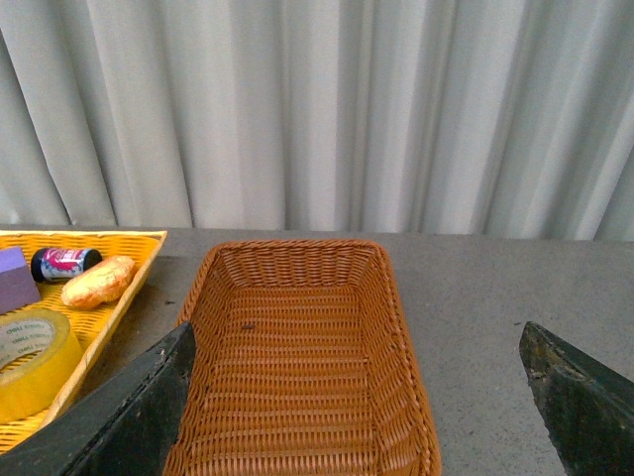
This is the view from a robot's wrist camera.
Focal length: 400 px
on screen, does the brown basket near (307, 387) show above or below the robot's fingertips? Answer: Below.
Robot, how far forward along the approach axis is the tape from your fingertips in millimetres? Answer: 175 mm.
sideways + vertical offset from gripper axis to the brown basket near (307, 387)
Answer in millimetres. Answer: Left: 19 mm; down: 265 mm.
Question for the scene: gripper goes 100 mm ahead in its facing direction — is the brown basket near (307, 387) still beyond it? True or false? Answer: True.
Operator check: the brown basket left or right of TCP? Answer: Left.
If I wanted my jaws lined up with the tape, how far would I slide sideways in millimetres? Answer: Left: 281 mm.
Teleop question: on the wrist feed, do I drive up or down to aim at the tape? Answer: Down.
